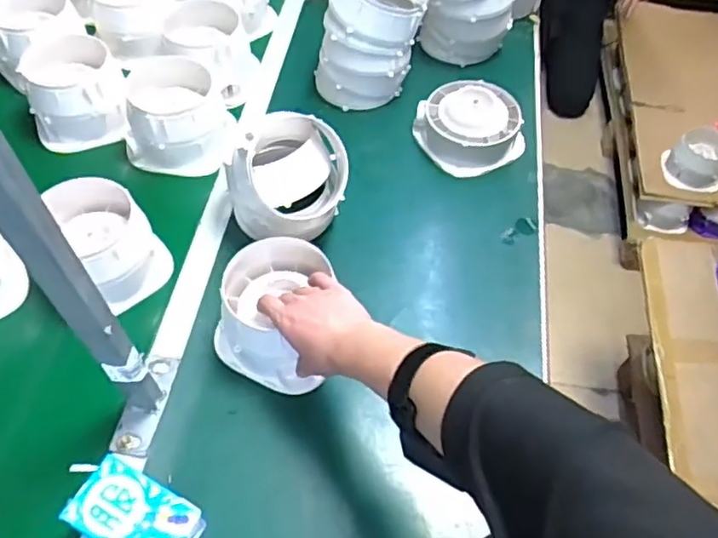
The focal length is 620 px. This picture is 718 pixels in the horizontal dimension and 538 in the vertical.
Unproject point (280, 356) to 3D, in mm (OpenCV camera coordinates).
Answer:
(-81, 90, 638)

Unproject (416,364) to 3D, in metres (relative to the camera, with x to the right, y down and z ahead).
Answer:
(0.040, 0.067, 0.432)

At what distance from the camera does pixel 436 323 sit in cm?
74.8

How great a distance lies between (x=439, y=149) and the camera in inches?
32.95

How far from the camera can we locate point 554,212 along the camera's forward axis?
1.843 m

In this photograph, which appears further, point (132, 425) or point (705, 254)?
point (705, 254)

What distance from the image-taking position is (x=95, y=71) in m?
0.816

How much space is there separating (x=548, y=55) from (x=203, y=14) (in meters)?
1.442

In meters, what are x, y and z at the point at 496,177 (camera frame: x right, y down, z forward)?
(0.187, -0.124, 0.842)

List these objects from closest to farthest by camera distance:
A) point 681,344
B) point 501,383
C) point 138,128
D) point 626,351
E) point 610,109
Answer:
point 501,383 → point 138,128 → point 681,344 → point 626,351 → point 610,109

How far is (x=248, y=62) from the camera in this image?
3.059 ft

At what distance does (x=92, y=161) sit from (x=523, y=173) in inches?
23.54

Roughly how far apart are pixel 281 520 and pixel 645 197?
132.7 centimetres

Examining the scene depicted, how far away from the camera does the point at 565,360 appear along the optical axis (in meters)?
1.485

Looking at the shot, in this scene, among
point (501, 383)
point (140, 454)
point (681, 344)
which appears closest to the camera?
point (501, 383)

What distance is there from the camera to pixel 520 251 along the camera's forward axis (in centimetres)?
76.7

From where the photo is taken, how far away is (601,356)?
56.67 inches

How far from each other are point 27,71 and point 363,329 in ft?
2.047

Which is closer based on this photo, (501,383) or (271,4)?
(501,383)

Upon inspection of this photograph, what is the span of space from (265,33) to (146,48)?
0.184m

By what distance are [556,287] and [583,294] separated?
6.9 cm

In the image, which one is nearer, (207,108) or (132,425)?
(132,425)

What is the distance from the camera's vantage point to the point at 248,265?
67.4 centimetres
